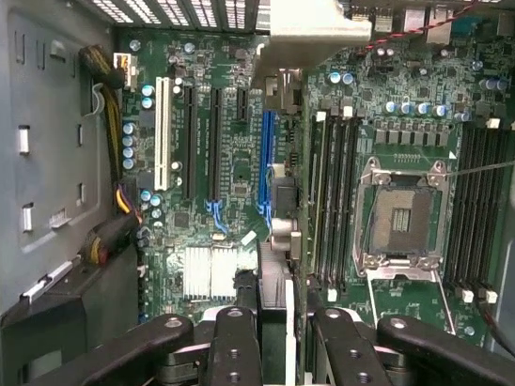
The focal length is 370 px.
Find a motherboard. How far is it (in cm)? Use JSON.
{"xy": [394, 116], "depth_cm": 29.7}
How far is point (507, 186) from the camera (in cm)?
30.9
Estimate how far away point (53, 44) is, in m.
0.197
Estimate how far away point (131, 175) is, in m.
0.296
